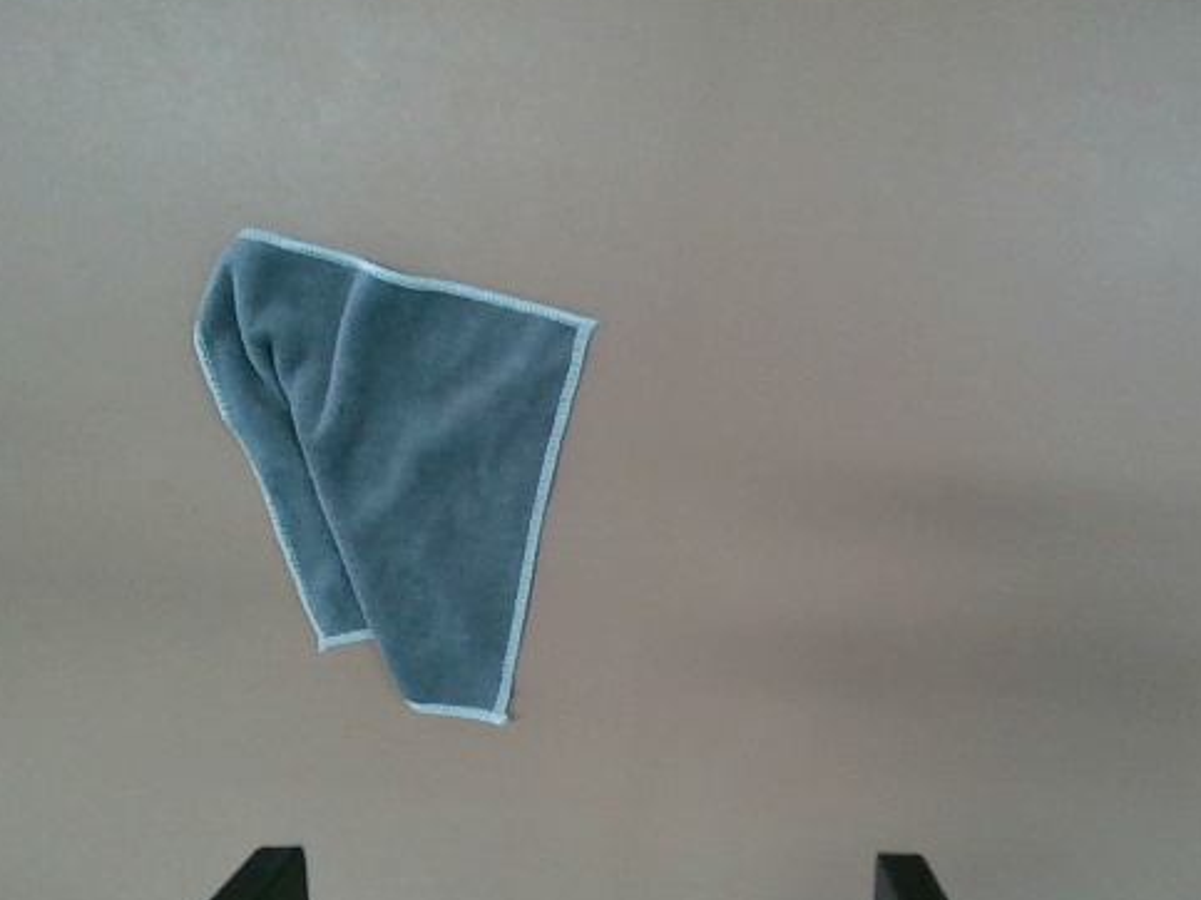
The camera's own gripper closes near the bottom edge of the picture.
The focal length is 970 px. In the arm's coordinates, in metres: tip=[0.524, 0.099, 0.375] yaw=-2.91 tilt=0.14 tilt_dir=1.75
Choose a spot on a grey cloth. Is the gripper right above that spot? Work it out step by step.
Grey cloth: pixel (396, 406)
Spot straight below the gripper: (643, 457)
Gap right in the image ≈ -0.134 m
Gap up in the image ≈ 0.029 m
Image right, in the arm's axes = (cos(yaw), sin(yaw)) = (cos(-2.91), sin(-2.91)) = (-0.973, -0.230)
Image up, in the arm's axes = (-sin(yaw), cos(yaw)) = (0.230, -0.973)
Move = gap right * image right + gap up * image up = -0.134 * (-0.973, -0.230) + 0.029 * (0.230, -0.973) = (0.137, 0.003) m
Goal = tip + move = (0.524, 0.099) + (0.137, 0.003) = (0.661, 0.102) m
Distance to move = sqrt(0.137^2 + 0.003^2) = 0.137 m
Lined up (within 0.02 m)? 0.137 >= 0.02, so no
